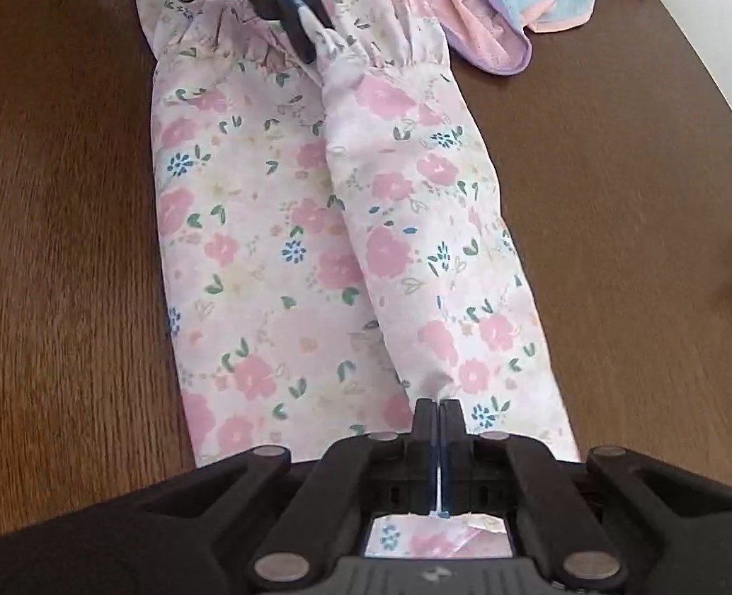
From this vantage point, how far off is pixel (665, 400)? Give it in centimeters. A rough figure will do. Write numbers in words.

twenty-six centimetres

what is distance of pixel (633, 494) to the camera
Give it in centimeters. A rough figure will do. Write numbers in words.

seven centimetres

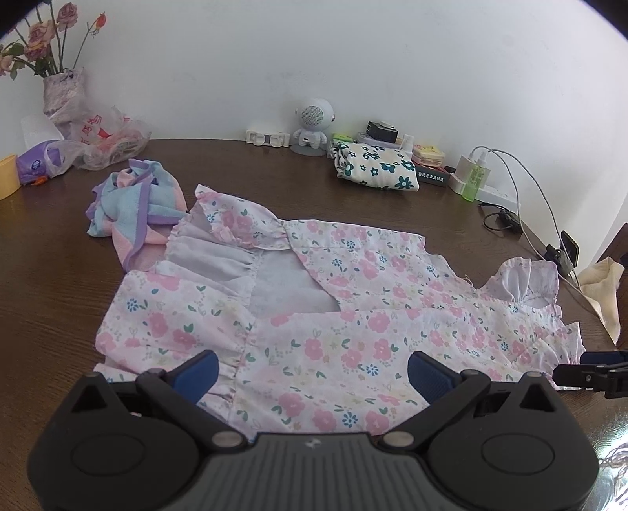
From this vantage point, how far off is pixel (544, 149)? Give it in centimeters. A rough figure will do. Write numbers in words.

fifty-nine centimetres

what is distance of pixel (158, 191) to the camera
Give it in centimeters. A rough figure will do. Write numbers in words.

thirty-one centimetres

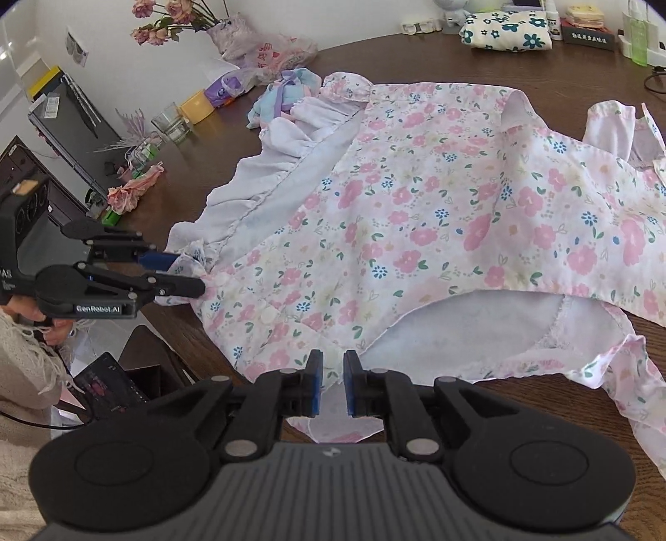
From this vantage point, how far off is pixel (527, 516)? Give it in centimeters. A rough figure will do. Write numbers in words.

three centimetres

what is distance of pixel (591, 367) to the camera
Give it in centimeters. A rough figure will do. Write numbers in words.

eleven centimetres

